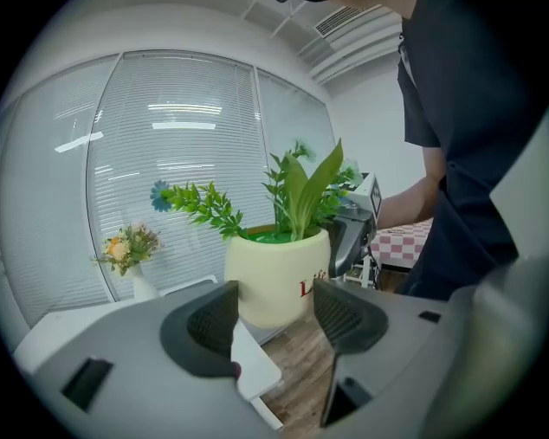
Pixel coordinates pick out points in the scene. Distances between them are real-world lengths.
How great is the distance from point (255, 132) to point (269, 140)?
0.361 feet

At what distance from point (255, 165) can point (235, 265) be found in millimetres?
754

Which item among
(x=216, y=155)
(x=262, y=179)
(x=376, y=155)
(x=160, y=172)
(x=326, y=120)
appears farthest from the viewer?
(x=326, y=120)

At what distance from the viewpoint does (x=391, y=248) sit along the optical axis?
28.56 inches

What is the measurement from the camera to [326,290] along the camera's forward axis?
0.074 m

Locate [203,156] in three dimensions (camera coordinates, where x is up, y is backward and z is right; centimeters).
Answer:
(32.2, -57.4, -36.3)

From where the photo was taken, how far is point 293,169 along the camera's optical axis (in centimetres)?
9.9

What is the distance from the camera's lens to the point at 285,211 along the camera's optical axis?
4.19 inches

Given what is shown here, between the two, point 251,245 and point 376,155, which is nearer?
point 251,245

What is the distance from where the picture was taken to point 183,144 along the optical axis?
1.670 ft

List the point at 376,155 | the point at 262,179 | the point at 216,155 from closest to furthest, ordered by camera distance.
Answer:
the point at 216,155 < the point at 262,179 < the point at 376,155

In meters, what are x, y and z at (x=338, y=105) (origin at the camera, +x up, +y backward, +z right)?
(1.389, -1.176, 0.772)

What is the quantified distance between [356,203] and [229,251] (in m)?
0.190

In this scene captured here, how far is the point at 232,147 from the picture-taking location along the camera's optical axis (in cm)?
66.0

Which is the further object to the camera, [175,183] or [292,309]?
[175,183]

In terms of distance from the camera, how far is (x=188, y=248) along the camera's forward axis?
0.553m

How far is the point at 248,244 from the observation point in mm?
85

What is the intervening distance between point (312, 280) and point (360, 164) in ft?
5.202

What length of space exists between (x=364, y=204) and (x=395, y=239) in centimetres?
89.3

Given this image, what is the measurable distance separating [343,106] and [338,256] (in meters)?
1.880

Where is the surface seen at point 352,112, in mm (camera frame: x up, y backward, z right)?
(1238, -1103, 901)

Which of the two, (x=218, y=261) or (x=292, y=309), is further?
(x=218, y=261)

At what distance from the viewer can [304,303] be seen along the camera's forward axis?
9.2 centimetres
